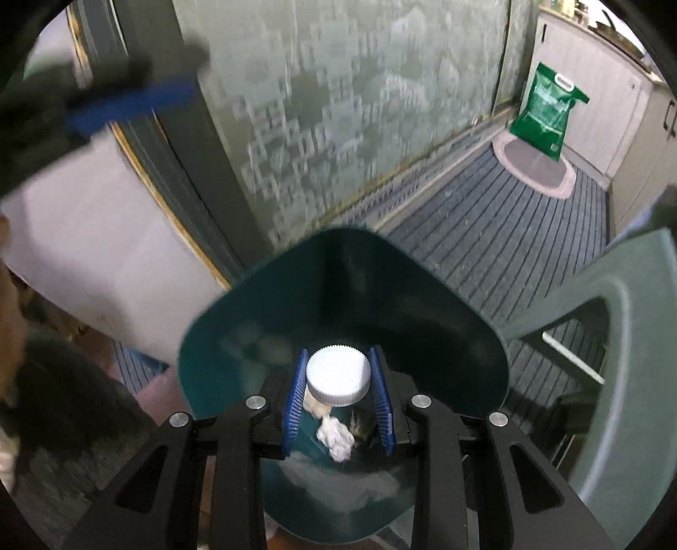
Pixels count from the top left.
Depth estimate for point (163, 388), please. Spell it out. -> Fifty-nine centimetres.
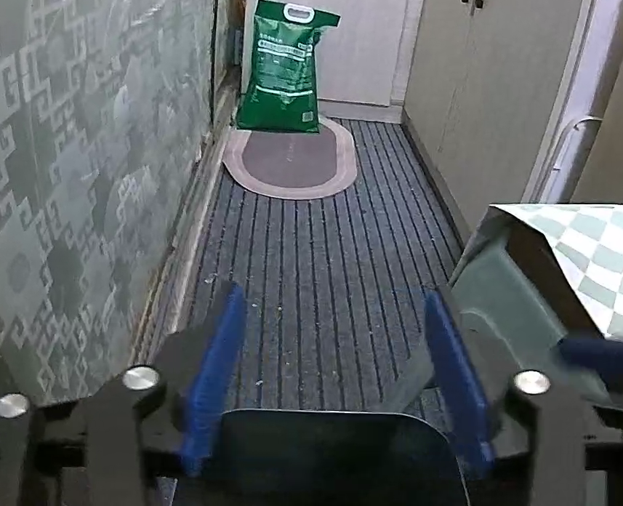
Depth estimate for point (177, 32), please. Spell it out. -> Sixty-one centimetres.
